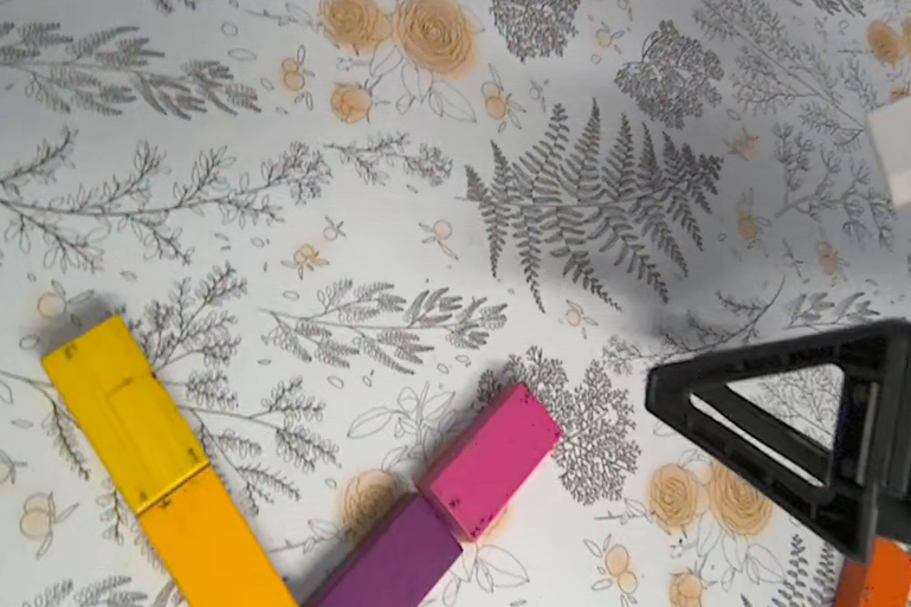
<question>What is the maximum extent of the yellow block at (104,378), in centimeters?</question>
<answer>5.8 cm</answer>
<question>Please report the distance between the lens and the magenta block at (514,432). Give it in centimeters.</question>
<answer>32.9 cm</answer>
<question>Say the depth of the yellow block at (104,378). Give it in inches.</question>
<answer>10.7 in</answer>
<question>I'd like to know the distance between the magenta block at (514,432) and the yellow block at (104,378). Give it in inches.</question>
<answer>6.3 in</answer>
